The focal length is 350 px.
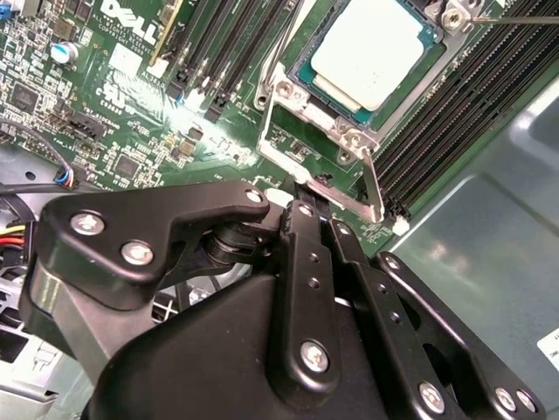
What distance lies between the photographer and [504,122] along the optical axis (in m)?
0.190

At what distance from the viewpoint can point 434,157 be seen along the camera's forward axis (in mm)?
197

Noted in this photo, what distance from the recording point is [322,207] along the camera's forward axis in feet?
0.475

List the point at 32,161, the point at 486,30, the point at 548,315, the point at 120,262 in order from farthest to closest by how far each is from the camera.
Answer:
the point at 32,161 > the point at 486,30 > the point at 548,315 > the point at 120,262

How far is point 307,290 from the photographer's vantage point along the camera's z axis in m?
0.080

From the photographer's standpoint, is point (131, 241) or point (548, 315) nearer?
point (131, 241)

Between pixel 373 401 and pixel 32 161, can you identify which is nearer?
pixel 373 401

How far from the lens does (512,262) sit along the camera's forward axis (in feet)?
0.502

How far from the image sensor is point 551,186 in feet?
0.506

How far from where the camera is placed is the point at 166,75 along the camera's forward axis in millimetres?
158

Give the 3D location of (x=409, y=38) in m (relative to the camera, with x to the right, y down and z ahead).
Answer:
(0.061, -0.079, 0.160)

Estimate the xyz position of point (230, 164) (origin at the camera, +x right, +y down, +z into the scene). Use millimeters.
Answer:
(-28, -25, 198)

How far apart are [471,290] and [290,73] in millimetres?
136

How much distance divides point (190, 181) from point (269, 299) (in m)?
0.137

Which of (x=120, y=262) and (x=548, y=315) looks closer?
(x=120, y=262)

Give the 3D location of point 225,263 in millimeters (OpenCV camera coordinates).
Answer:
(-16, 17, 108)

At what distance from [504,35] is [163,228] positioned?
0.605ft

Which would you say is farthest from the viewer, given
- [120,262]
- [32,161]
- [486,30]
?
[32,161]

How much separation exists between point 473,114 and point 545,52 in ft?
0.134

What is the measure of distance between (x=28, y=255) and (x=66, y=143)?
2.46 inches

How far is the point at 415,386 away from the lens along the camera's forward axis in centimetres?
6.6

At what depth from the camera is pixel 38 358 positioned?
0.575ft

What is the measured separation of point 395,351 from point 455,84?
0.506 feet
